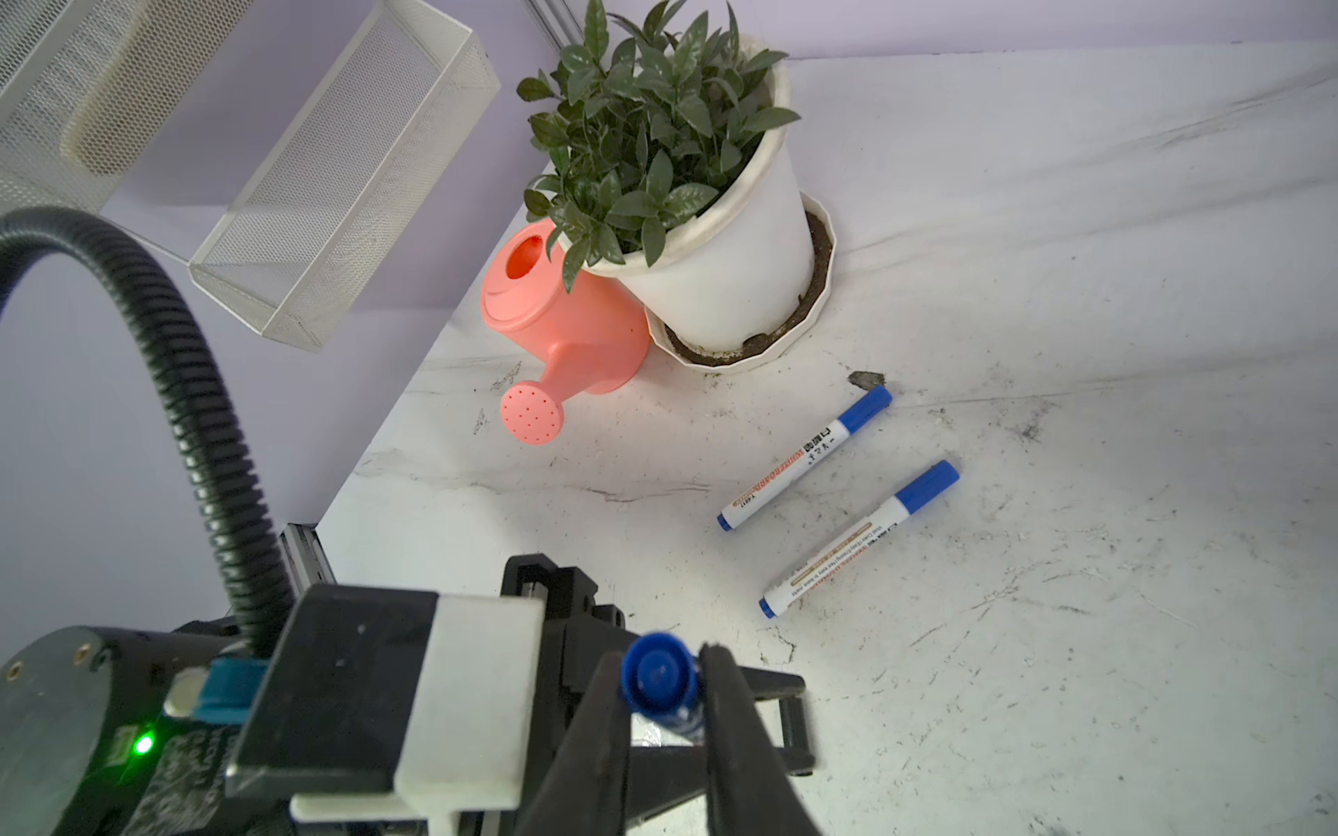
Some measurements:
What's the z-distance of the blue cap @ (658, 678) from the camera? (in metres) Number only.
0.078
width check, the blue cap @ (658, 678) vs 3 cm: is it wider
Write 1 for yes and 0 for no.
0
